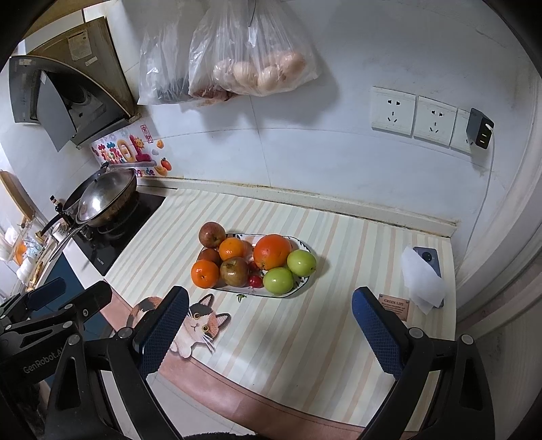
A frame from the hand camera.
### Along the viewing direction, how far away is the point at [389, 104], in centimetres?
approx. 28.8 cm

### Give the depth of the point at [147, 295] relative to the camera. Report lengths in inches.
approx. 18.6 in

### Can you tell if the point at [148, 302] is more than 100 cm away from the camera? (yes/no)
no

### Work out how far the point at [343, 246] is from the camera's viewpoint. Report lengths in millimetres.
approx. 476 mm

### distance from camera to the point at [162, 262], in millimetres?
approx. 543 mm

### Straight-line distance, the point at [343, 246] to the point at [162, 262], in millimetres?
approx. 494 mm

